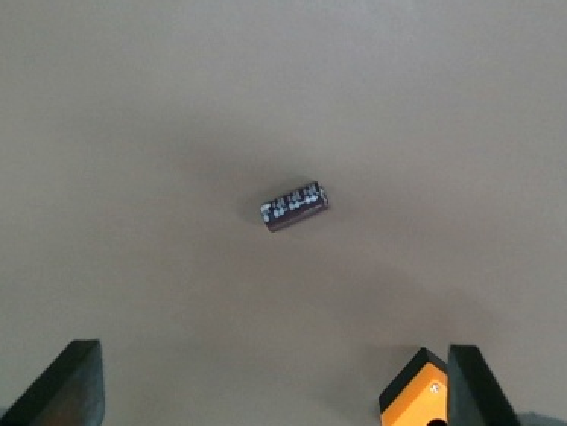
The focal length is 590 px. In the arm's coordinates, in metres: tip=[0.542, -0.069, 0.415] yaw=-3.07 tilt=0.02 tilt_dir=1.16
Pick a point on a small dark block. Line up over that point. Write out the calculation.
Small dark block: pixel (307, 200)
Where the gripper would land: (308, 149)
Error right in the picture ≈ -0.001 m
Error up in the picture ≈ -0.046 m
Picture right, in the arm's axes = (cos(yaw), sin(yaw)) = (cos(-3.07), sin(-3.07)) = (-0.997, -0.072)
Picture up, in the arm's axes = (-sin(yaw), cos(yaw)) = (0.072, -0.997)
Move = error right · picture right + error up · picture up = -0.001 · (-0.997, -0.072) + (-0.046) · (0.072, -0.997) = (-0.002, 0.046) m
Goal = tip + move = (0.542, -0.069) + (-0.002, 0.046) = (0.540, -0.023) m
Length of the move = √((-0.002)² + 0.046²) = 0.046 m
Lined up already (within 0.02 m)? 0.046 ≥ 0.02, so no
